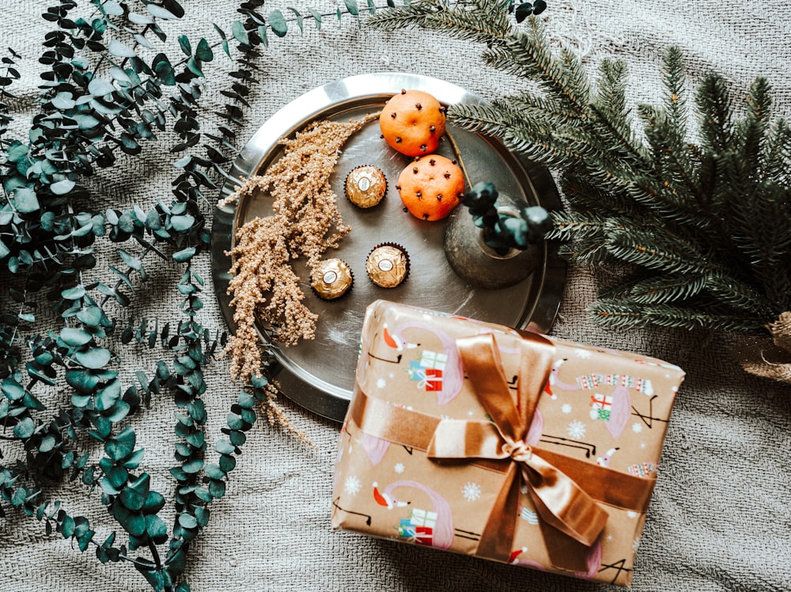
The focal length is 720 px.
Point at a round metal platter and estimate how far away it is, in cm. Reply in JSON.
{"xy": [380, 225], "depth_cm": 65.7}
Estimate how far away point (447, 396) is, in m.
0.550
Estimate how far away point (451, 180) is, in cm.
61.3
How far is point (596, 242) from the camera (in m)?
0.576
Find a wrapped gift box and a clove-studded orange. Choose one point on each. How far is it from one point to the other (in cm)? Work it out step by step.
Wrapped gift box: pixel (501, 443), depth ≈ 54.3 cm
Clove-studded orange: pixel (413, 123), depth ≈ 61.4 cm
Gap in the image plane ≈ 26.7 cm
Depth gap = 61.4 − 54.3 = 7.1 cm
Straight-line distance = √(gap in the image plane² + depth gap²) = √(26.7² + 7.1²) = 27.6 cm
